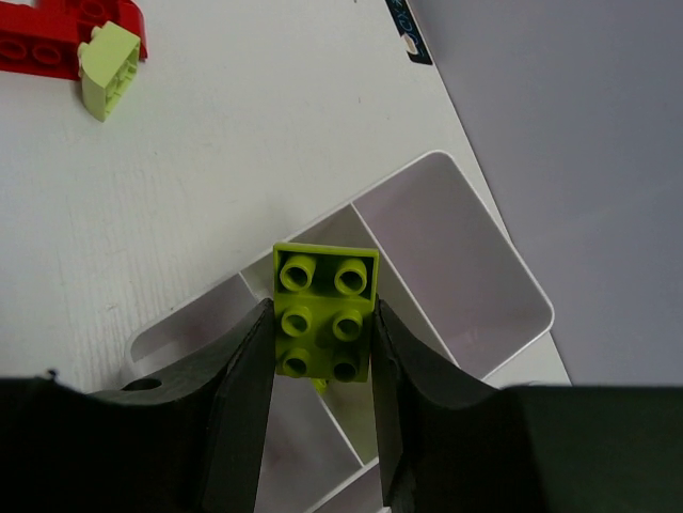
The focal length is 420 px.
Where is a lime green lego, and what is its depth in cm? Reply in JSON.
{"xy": [326, 283], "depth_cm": 13.6}
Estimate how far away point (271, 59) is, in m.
0.35
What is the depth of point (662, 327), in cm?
31.9
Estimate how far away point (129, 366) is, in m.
0.16
